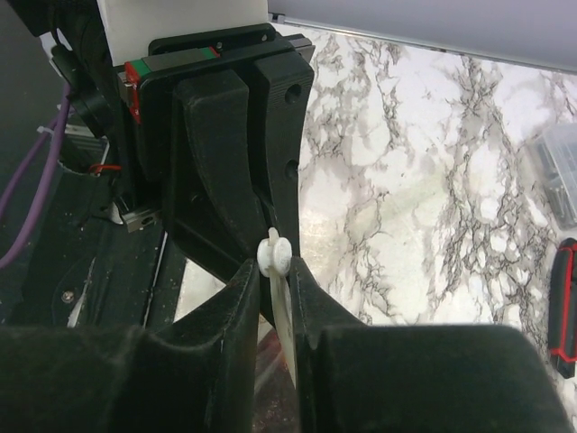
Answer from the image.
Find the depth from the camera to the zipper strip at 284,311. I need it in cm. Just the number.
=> 15.3
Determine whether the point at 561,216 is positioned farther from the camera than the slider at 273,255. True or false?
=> true
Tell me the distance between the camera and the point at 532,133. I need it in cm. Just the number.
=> 48.7
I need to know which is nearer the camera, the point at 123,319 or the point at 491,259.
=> point at 123,319
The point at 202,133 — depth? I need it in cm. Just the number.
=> 11.2
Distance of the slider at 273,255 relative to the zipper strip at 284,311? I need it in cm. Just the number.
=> 2.6
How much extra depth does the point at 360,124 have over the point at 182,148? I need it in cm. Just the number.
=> 33.7
